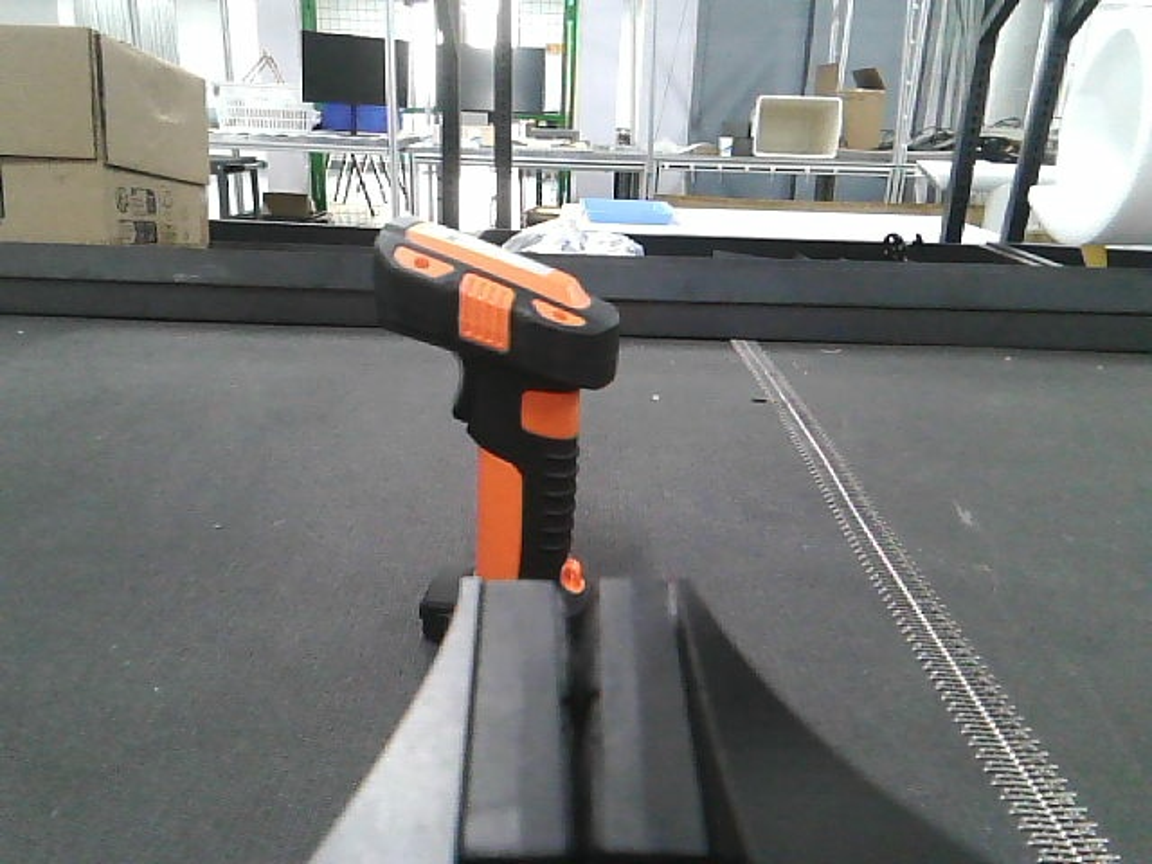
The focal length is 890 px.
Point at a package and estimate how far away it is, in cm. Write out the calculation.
Location: (54, 198)
Edges: (103, 244), (105, 167)
Apparent span = sqrt((105 - 103)^2 + (244 - 167)^2) = 77 px
Real span: about 8.2 cm
Depth = focal length * real span / apparent span = 890 * 8.2 / 77 = 94.8 cm
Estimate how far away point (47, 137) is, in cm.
92.6
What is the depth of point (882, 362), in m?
0.89
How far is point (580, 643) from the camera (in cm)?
9.8
